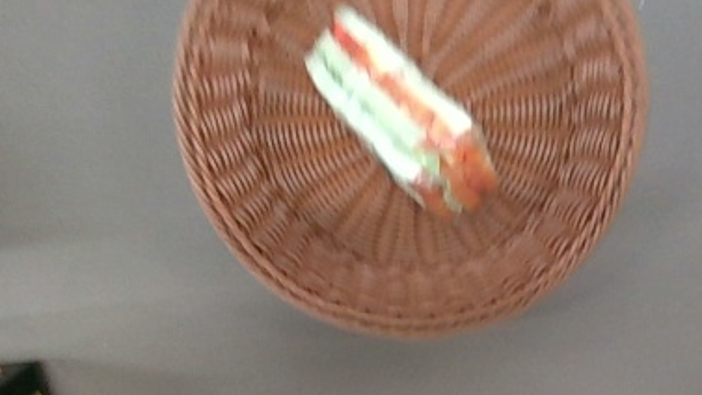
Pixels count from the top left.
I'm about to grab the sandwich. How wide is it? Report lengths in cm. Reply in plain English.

That'd be about 4.9 cm.

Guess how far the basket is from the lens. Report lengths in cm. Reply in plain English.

The depth is 48.7 cm.

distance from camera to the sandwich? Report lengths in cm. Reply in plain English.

Depth: 39.5 cm.

